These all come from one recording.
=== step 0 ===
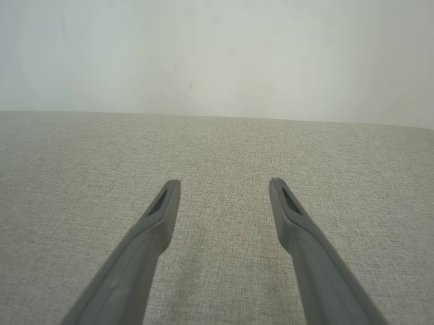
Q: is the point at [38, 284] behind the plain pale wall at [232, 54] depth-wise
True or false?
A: False.
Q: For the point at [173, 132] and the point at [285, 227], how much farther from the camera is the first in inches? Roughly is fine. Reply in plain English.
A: Seen from the camera, the point at [173, 132] lies further off than the point at [285, 227] by about 9 inches.
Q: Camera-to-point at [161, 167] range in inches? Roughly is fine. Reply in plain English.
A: In camera coordinates, the point at [161, 167] has a depth of 9 inches.
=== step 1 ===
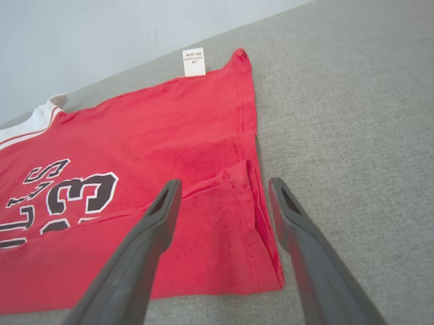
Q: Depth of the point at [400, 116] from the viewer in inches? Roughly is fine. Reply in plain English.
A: From the viewpoint of this photo, the point at [400, 116] is 6 inches away.
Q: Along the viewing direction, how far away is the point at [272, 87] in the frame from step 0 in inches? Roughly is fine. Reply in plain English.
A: The distance from the camera to the point at [272, 87] in the frame from step 0 comes out to 19 inches.
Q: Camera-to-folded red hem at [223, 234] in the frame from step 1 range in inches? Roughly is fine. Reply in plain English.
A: Measured from the camera, the folded red hem at [223, 234] in the frame from step 1 is 6 inches away.
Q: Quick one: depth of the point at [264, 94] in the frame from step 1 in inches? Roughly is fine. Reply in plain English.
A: The image puts the point at [264, 94] in the frame from step 1 at a depth of 9 inches.
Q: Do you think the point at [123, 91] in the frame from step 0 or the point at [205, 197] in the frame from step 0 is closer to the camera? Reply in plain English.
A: Between the point at [123, 91] in the frame from step 0 and the point at [205, 197] in the frame from step 0, the one that comes first in depth is the point at [205, 197] in the frame from step 0.
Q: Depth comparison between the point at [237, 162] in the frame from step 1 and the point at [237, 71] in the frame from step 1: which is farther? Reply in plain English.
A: Between the point at [237, 162] in the frame from step 1 and the point at [237, 71] in the frame from step 1, the object deeper in the scene is the point at [237, 71] in the frame from step 1.
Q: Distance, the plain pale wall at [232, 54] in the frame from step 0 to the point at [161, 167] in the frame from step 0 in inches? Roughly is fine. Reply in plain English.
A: The distance from the plain pale wall at [232, 54] in the frame from step 0 to the point at [161, 167] in the frame from step 0 is 13 inches.
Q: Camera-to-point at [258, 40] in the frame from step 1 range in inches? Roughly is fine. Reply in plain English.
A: The distance from the camera to the point at [258, 40] in the frame from step 1 is 12 inches.
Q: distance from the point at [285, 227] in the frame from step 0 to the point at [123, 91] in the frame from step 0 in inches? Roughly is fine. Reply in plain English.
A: distance from the point at [285, 227] in the frame from step 0 to the point at [123, 91] in the frame from step 0 is roughly 22 inches
